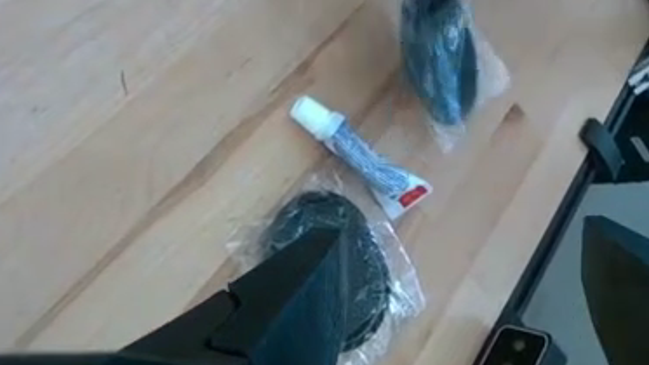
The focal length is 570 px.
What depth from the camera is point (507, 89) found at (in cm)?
43.3

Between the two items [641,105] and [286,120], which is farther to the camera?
[641,105]

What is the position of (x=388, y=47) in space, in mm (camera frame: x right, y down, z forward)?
(45, -94, 383)

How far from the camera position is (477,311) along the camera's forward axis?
40.1cm

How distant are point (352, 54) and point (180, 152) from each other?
0.13 metres

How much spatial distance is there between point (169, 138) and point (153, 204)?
35 millimetres

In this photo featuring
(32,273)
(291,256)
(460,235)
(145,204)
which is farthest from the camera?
(460,235)

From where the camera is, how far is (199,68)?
322 millimetres

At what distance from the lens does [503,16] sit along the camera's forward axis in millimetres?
440

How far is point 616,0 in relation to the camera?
519 mm

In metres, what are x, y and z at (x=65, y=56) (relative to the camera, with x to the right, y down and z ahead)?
(-0.126, -0.063, 0.293)

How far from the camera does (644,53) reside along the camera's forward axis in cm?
53.6

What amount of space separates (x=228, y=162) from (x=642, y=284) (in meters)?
0.27

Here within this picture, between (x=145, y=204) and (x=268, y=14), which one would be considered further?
(x=268, y=14)

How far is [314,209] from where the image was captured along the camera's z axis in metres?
0.34

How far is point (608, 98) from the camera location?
1.635 ft

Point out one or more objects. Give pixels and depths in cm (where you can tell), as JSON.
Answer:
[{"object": "clear plastic bag", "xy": [439, 53]}, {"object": "small white toiletry tube", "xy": [359, 155], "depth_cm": 33.9}]

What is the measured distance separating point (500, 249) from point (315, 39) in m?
0.21
